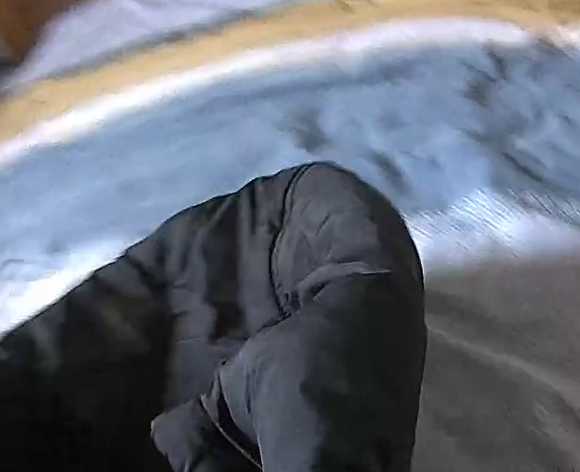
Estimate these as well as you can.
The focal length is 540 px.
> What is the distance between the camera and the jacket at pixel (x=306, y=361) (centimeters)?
12.2 cm
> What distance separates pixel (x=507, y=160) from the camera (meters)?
0.385 m
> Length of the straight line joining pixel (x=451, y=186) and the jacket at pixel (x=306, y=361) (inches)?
11.6 in
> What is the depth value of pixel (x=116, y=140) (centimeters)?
68.9 cm
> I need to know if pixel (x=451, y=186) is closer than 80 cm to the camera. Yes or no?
yes
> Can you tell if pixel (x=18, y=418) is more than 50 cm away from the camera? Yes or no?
no
